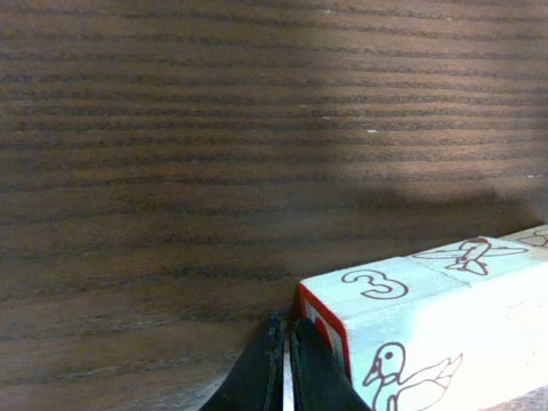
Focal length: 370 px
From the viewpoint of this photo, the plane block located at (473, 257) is 9.7 centimeters away.
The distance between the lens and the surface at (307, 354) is 7.2 centimeters.
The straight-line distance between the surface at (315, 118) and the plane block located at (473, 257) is 5.6 centimeters.
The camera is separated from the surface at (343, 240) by 10.0 centimeters.
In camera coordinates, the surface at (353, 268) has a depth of 10.0 centimeters.
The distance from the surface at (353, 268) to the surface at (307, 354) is 3.4 centimeters.
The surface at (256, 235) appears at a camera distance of 9.3 centimeters.
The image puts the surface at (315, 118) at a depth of 9.4 centimeters.
